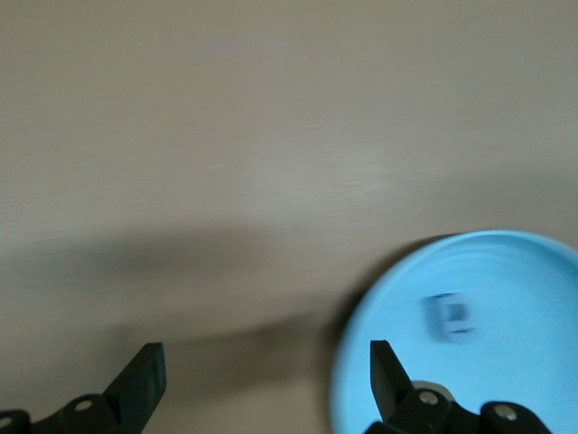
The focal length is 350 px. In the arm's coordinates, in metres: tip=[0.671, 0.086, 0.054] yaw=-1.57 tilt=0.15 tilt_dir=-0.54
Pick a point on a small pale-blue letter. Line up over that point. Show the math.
Small pale-blue letter: pixel (450, 319)
Where the gripper would land: (266, 313)
Gap right in the image ≈ 0.118 m
Gap up in the image ≈ -0.006 m
Image right, in the arm's axes = (cos(yaw), sin(yaw)) = (cos(-1.57), sin(-1.57)) = (0.001, -1.000)
Image up, in the arm's axes = (-sin(yaw), cos(yaw)) = (1.000, 0.001)
Move = gap right * image right + gap up * image up = 0.118 * (0.001, -1.000) + (-0.006) * (1.000, 0.001) = (-0.006, -0.118) m
New position = tip + move = (0.671, 0.086) + (-0.006, -0.118) = (0.665, -0.032) m
Length of the move = sqrt((-0.006)^2 + (-0.118)^2) = 0.118 m
Lined up to begin with (within 0.02 m)? 0.118 >= 0.02, so no
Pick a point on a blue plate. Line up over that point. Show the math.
Blue plate: pixel (505, 308)
Where the gripper would land: (266, 313)
Gap right in the image ≈ 0.160 m
Gap up in the image ≈ -0.002 m
Image right, in the arm's axes = (cos(yaw), sin(yaw)) = (cos(-1.57), sin(-1.57)) = (0.001, -1.000)
Image up, in the arm's axes = (-sin(yaw), cos(yaw)) = (1.000, 0.001)
Move = gap right * image right + gap up * image up = 0.160 * (0.001, -1.000) + (-0.002) * (1.000, 0.001) = (-0.002, -0.160) m
New position = tip + move = (0.671, 0.086) + (-0.002, -0.160) = (0.669, -0.074) m
Length of the move = sqrt((-0.002)^2 + (-0.160)^2) = 0.160 m
Lined up to begin with (within 0.02 m)? 0.160 >= 0.02, so no
